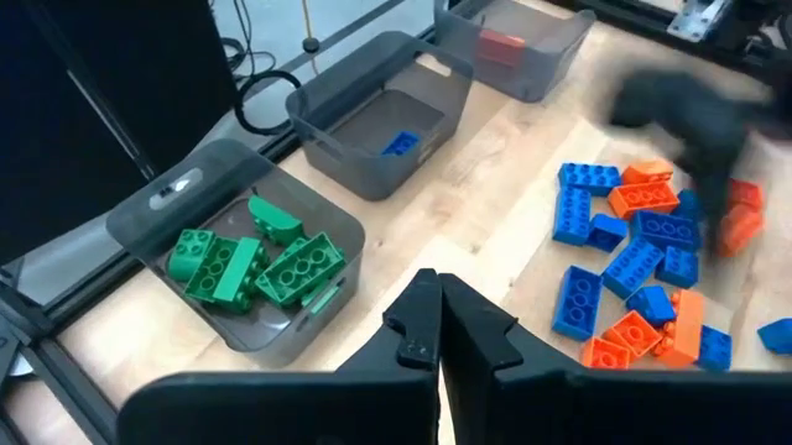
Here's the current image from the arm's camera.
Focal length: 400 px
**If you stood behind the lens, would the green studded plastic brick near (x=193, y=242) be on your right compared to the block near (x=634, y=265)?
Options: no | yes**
no

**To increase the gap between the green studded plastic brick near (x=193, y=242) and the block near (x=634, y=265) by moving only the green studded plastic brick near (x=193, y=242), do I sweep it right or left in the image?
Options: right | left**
left

